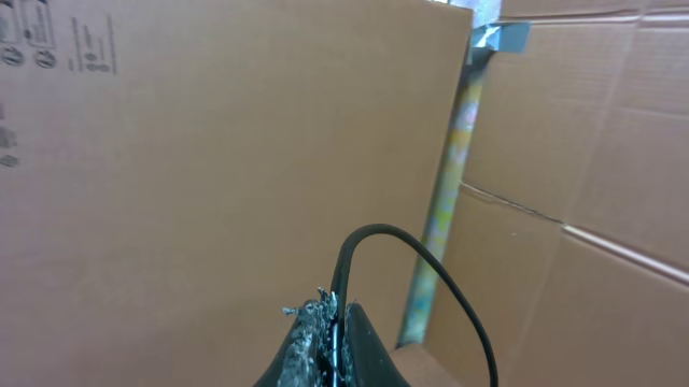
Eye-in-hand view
Looking at this photo, what's the depth of the surface at 144,261, in inches? Round it. 18
Looking at this photo, what's the depth of the surface at 97,147, in inches? Round it. 15
Looking at this photo, what's the depth of the surface at 661,110, in inches? Round it. 18
Looking at this photo, what's the depth of the surface at 512,315, in inches? Round it. 26
